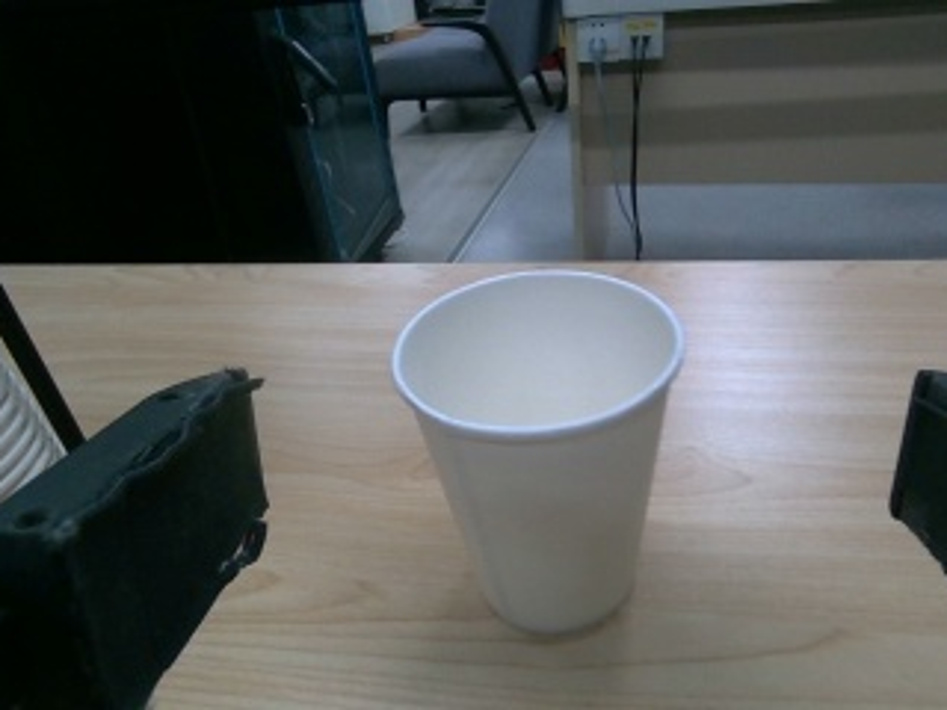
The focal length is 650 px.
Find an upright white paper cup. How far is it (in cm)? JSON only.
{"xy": [537, 445], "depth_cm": 13.9}
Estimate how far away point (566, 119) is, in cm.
325.6
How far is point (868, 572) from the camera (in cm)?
20.3
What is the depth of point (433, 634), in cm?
19.8
